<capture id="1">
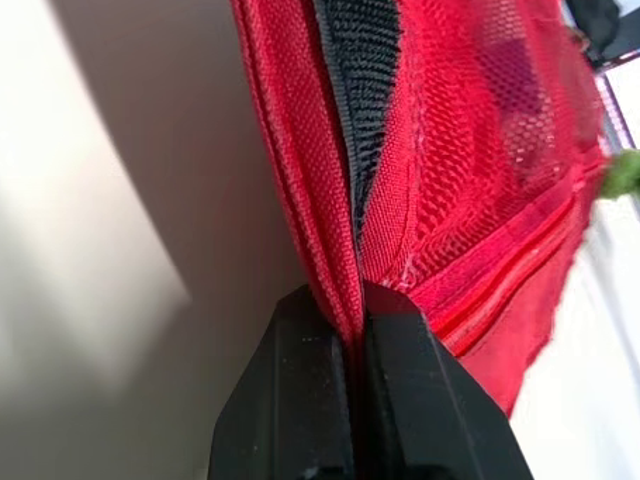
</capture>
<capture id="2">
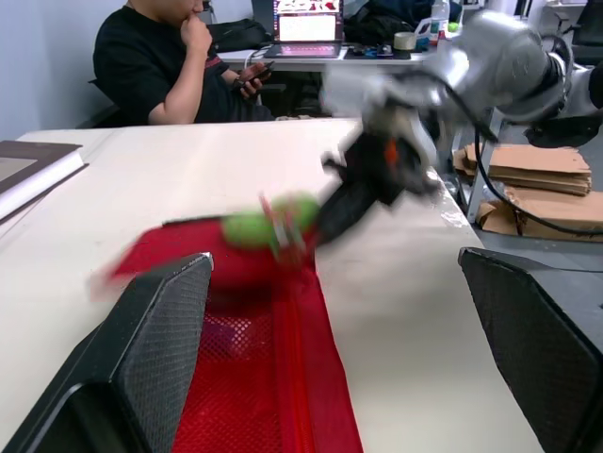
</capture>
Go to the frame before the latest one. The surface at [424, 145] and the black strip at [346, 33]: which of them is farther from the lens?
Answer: the surface at [424, 145]
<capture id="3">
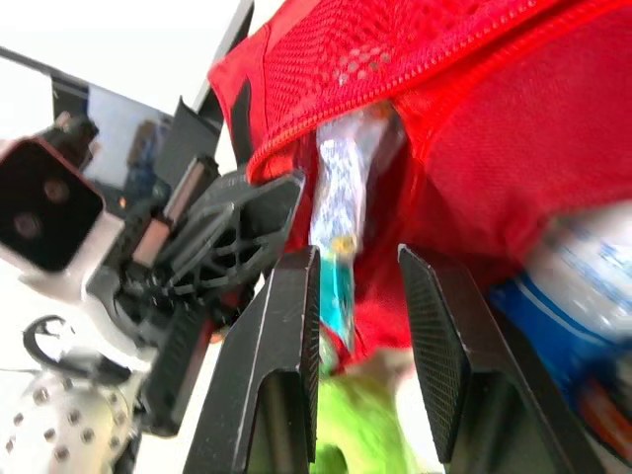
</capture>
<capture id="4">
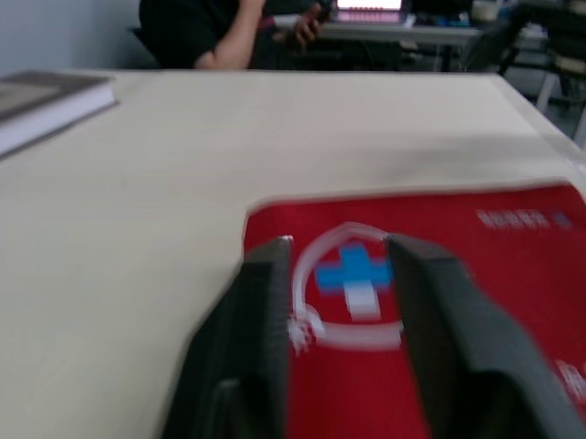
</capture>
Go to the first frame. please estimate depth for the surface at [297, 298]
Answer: 75 mm
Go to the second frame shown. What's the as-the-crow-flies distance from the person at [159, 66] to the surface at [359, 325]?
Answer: 895 mm
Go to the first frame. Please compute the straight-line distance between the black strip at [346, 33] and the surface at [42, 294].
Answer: 59 mm
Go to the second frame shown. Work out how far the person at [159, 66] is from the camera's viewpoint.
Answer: 939 mm
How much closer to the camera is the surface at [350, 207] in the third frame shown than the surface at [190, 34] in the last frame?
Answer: 761 mm
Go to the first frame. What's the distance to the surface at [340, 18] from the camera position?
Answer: 86 mm
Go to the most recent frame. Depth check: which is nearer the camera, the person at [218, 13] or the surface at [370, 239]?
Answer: the surface at [370, 239]
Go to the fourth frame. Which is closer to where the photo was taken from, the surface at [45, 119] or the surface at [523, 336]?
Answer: the surface at [523, 336]
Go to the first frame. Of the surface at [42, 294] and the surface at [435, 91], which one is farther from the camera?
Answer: the surface at [435, 91]
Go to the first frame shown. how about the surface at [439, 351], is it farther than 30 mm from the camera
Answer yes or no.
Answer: yes
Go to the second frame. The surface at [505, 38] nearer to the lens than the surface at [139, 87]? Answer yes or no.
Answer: yes
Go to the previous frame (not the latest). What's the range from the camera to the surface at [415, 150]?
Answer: 94 mm
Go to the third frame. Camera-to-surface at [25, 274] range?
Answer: 135 mm
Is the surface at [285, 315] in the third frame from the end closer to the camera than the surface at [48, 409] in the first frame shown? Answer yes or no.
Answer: no
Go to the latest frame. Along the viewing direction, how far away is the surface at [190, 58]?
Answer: 872 mm
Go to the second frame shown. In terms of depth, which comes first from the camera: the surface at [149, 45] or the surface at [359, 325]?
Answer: the surface at [359, 325]
